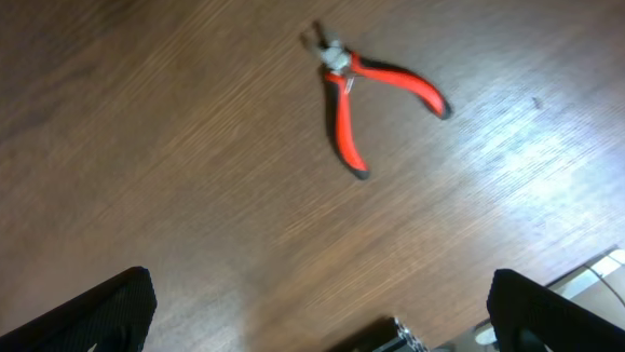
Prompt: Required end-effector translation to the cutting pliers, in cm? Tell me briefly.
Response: 1.9 centimeters to the right, 3.0 centimeters up and 16.3 centimeters forward.

